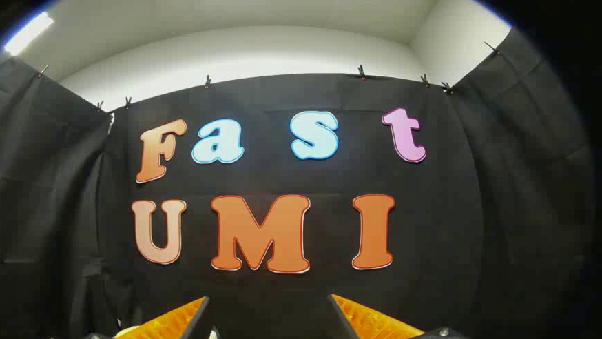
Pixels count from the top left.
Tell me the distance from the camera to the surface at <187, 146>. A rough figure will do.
Approx. 89 centimetres
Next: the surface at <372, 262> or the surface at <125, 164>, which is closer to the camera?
The surface at <372, 262>
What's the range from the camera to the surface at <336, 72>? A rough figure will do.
Approx. 103 centimetres
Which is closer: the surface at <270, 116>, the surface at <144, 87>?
The surface at <270, 116>
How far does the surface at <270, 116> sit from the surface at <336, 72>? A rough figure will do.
Approx. 45 centimetres
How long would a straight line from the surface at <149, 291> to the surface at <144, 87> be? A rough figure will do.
Approx. 133 centimetres
